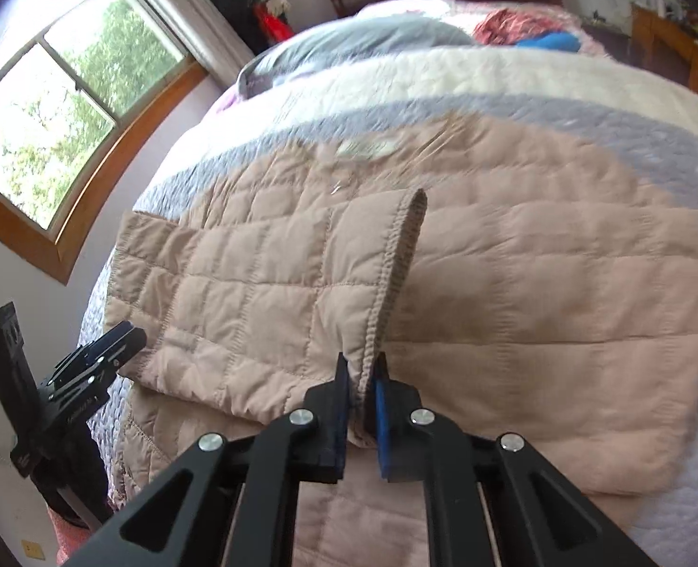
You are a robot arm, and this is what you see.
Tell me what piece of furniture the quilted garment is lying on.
On a bed.

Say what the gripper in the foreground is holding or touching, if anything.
The gripper is pinching the edge of a tan quilted garment.

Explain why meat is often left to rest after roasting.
Resting lets the juices settle back through the meat, so less runs out when it is cut.

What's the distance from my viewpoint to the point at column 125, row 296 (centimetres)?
25.1

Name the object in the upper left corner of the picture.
It is a window with a wooden frame.

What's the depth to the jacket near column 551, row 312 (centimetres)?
12.5

